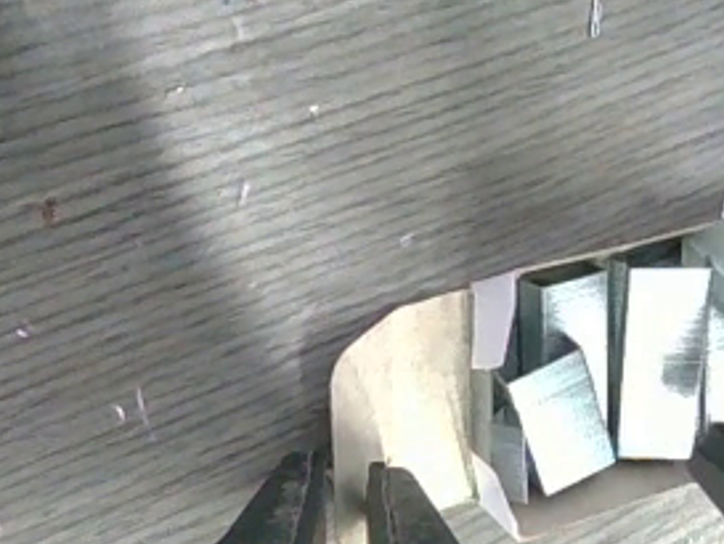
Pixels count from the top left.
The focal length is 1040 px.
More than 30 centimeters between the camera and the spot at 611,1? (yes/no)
no

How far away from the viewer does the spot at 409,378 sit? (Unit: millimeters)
153 millimeters

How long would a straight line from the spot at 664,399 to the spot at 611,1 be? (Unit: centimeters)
6.1 centimeters

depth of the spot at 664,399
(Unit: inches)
6.4 inches

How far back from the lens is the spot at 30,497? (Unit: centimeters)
13.3 centimeters

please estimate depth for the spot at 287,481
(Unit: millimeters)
129 millimeters

